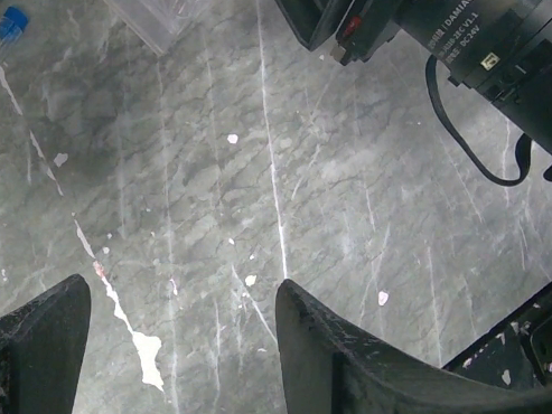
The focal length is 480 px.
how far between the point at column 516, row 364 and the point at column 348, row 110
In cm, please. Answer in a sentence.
The distance separating the point at column 516, row 364 and the point at column 348, row 110 is roughly 24.9 centimeters.

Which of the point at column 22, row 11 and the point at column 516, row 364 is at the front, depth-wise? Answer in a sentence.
In the depth comparison of the point at column 22, row 11 and the point at column 516, row 364, the closer one is the point at column 22, row 11.

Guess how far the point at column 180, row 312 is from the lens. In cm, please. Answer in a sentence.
Looking through the camera, the point at column 180, row 312 is about 29.5 centimeters away.

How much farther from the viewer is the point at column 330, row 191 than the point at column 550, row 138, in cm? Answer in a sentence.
The depth of the point at column 330, row 191 minus the depth of the point at column 550, row 138 comes out to 14.4 centimeters.

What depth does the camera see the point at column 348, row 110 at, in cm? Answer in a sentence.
From the lens, the point at column 348, row 110 is about 37.3 centimeters away.

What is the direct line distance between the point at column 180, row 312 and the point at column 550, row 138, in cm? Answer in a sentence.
From the point at column 180, row 312 to the point at column 550, row 138 it is 20.9 centimeters.

